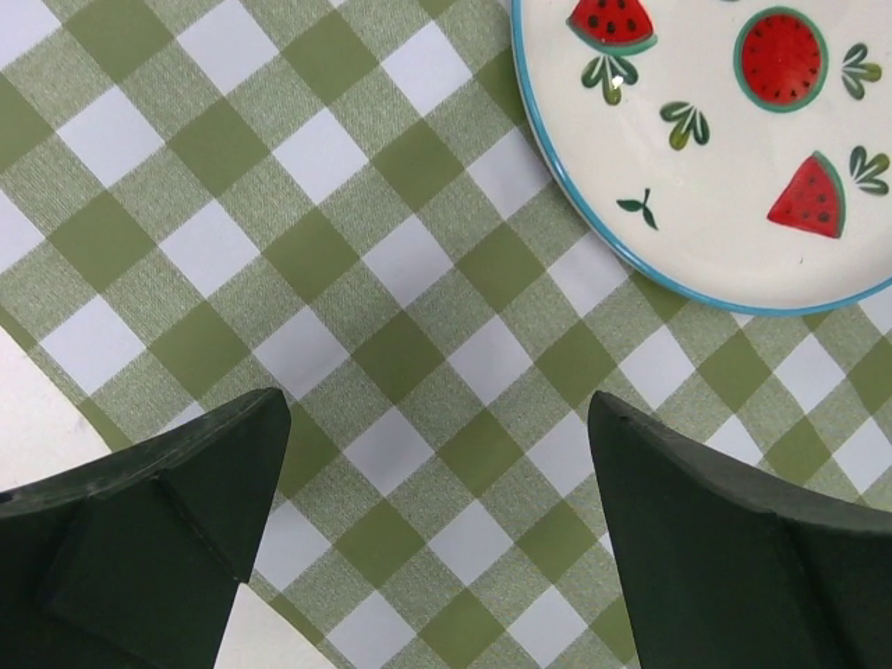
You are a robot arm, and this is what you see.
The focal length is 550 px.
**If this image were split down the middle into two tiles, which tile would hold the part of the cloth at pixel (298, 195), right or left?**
Left

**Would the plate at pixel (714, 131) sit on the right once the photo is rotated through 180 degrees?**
No

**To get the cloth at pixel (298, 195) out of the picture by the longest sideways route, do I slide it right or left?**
Right

